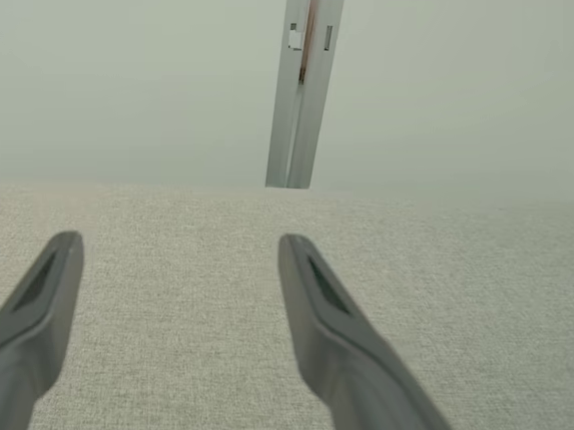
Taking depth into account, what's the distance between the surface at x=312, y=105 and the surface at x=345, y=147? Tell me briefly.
Best guess: 9.4 centimetres.
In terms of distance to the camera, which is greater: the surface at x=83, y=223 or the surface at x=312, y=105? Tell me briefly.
The farther one is the surface at x=312, y=105.
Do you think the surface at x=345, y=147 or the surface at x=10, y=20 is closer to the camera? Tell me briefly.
It looks like the surface at x=10, y=20 is nearer.
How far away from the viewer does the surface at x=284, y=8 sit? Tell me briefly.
Its depth is about 73.0 centimetres.
